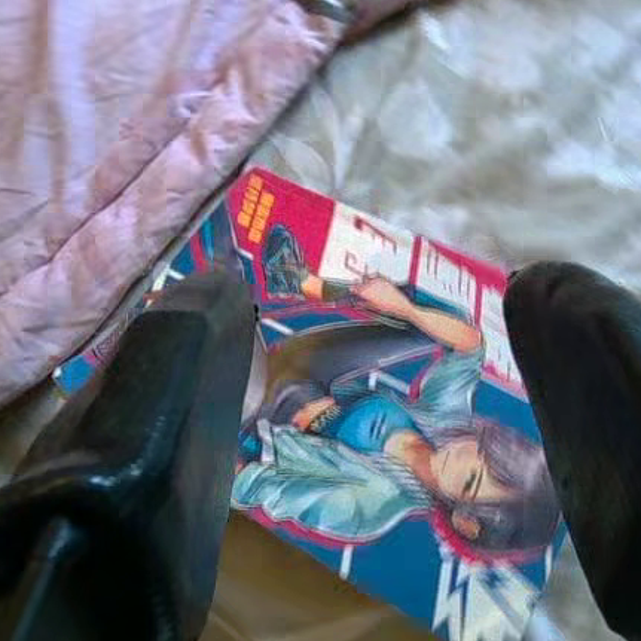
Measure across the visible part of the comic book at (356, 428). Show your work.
Physical span ~ 14.2 cm
Edges: (285, 539), (467, 256)
Apparent span = sqrt((467 - 285)**2 + (539 - 256)**2) = 336 px
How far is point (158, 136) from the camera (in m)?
0.301
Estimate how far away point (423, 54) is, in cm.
34.5
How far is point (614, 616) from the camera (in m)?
0.074
